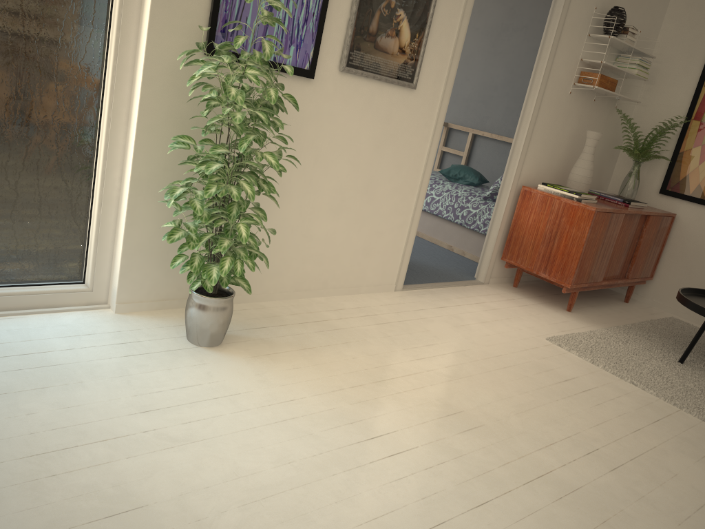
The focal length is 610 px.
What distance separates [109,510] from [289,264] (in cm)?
172

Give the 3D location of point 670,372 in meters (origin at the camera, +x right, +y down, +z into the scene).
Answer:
(1.71, 0.61, 3.30)

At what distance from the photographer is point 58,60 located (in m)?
2.22

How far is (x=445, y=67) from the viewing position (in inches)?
131

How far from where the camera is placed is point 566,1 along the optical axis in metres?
3.80

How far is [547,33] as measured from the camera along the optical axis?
3873mm

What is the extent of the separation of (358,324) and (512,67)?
363 cm

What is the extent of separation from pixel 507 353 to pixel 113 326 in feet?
6.17

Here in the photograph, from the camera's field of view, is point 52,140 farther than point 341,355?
No

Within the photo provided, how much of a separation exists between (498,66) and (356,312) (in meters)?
3.57

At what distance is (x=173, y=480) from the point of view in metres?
1.66

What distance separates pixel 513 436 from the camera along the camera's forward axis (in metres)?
2.30

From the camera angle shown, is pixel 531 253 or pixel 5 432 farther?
pixel 531 253

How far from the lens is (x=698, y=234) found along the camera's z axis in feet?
14.8

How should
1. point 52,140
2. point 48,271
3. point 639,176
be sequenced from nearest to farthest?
point 52,140, point 48,271, point 639,176

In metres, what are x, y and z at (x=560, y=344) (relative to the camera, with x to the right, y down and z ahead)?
(1.15, 0.47, 3.38)

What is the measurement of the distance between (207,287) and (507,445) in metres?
1.26

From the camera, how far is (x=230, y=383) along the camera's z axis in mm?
2223

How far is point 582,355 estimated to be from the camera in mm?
3278

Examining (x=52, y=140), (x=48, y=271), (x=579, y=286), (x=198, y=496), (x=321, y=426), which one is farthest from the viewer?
(x=579, y=286)

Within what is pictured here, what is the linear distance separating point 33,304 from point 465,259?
130 inches

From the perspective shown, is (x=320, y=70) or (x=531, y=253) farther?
(x=531, y=253)

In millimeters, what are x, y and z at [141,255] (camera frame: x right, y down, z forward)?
(-886, -20, 2564)
